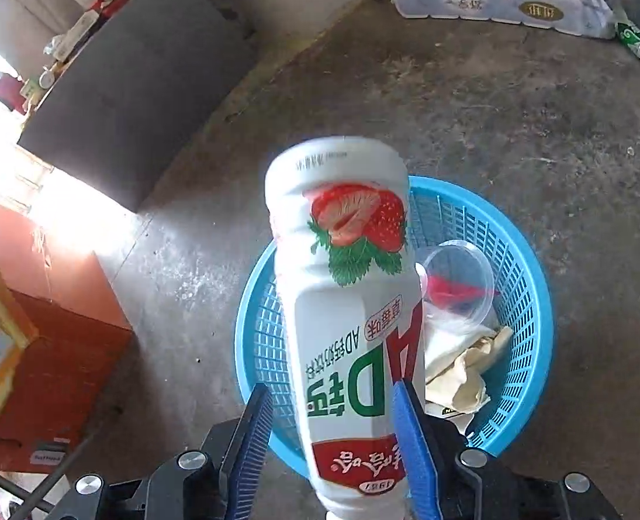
The distance separating the surface at (353,30) and the surface at (610,135) is roughly 64.5cm.
The direct distance between the surface at (538,86) and the surface at (40,291) works out to 98.7cm.
In the depth comparison of the surface at (40,291) and the surface at (610,135), the closer one is the surface at (610,135).
The z-distance from the camera to the surface at (104,207) is 98.7cm.
